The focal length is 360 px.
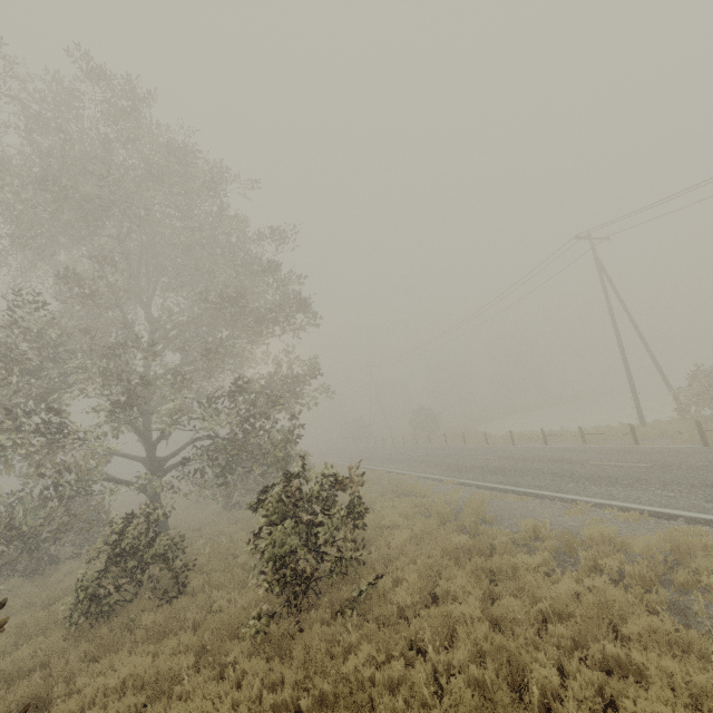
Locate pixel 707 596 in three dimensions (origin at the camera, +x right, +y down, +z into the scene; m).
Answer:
(5.55, 3.79, 5.62)

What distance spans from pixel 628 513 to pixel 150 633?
38.8ft

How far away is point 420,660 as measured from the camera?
5.39 m

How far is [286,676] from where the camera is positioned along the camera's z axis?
18.5 feet

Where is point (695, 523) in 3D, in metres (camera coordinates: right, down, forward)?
(7.67, 3.77, 8.06)

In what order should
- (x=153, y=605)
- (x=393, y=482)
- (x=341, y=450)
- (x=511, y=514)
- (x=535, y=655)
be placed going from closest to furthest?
(x=535, y=655) < (x=153, y=605) < (x=511, y=514) < (x=393, y=482) < (x=341, y=450)

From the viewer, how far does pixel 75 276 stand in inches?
462

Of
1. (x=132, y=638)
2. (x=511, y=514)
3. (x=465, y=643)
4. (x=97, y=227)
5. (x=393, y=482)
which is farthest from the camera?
(x=393, y=482)

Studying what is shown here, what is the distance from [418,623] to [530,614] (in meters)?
1.89

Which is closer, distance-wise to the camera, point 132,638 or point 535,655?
point 535,655

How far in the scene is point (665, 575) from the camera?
6473 mm

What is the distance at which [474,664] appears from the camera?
5.09 meters

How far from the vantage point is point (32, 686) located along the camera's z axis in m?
6.27

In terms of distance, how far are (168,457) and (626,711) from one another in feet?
52.8

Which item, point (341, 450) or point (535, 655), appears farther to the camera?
point (341, 450)

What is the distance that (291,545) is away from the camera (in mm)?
7051

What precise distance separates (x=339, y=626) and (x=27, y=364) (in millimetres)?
11268

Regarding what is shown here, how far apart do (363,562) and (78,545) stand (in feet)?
50.1

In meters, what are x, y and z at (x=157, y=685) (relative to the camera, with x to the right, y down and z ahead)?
(-3.34, 5.53, 5.99)

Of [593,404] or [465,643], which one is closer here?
[465,643]

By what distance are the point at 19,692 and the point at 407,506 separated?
10.1 meters

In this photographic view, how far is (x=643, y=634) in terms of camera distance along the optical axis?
15.9ft

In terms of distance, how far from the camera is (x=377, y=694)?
195 inches
